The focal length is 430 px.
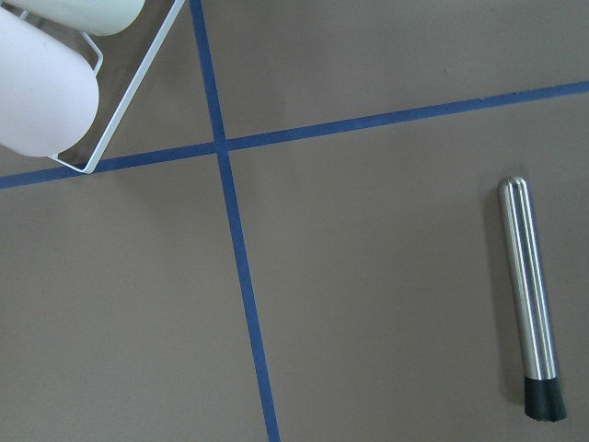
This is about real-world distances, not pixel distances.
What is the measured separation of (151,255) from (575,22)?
1.427ft

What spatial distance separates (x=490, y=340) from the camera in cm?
38.5

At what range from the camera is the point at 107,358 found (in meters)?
0.363

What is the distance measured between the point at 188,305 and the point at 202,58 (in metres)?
0.212

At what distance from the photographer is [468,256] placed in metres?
0.383

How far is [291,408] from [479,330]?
0.181 m

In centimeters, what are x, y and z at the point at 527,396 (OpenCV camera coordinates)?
(20.5, 15.2, 37.6)

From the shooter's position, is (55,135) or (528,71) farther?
(528,71)

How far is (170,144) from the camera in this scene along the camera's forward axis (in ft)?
1.198

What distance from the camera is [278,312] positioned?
0.373m

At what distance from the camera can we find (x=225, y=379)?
1.213 feet

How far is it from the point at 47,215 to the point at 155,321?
127 mm

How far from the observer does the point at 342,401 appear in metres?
0.377

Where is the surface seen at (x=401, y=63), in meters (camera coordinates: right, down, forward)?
(0.094, -0.141, 0.379)

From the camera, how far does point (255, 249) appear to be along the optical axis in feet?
1.217

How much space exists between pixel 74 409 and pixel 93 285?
0.106 m

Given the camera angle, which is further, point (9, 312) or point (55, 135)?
point (9, 312)

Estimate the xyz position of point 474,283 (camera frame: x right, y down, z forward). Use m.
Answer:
(0.161, 0.053, 0.384)

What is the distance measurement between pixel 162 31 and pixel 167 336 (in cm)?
25.9

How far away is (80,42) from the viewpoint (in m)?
0.354

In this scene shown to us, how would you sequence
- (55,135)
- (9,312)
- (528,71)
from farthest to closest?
(528,71), (9,312), (55,135)

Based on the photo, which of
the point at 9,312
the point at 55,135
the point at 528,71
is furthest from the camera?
the point at 528,71

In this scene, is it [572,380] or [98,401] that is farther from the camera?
[572,380]
